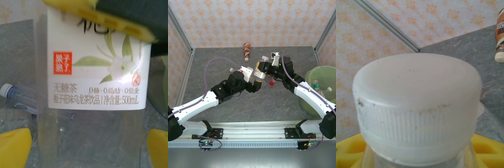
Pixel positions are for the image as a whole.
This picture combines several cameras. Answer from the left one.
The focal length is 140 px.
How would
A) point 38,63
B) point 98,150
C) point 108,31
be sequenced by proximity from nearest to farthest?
point 108,31 < point 98,150 < point 38,63

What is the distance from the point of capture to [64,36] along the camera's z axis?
0.237 feet

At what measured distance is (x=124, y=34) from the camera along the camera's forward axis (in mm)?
71

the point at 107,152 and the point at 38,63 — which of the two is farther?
the point at 38,63

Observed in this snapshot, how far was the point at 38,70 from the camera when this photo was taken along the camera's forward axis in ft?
1.359

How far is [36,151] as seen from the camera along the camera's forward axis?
0.291 meters

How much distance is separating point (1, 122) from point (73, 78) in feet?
1.016

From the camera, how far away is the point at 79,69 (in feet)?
0.239

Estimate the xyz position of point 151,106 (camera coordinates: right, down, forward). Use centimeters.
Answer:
(21.5, 7.0, 42.9)

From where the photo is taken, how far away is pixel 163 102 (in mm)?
409

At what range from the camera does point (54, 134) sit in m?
0.319

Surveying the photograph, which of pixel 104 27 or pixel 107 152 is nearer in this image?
pixel 104 27

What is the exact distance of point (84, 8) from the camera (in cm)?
6.2

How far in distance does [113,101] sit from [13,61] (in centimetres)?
41.7

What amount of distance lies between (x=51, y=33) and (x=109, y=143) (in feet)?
1.056

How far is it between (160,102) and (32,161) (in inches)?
14.96

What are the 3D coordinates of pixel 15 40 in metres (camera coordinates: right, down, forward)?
(-0.233, -0.148, 0.470)
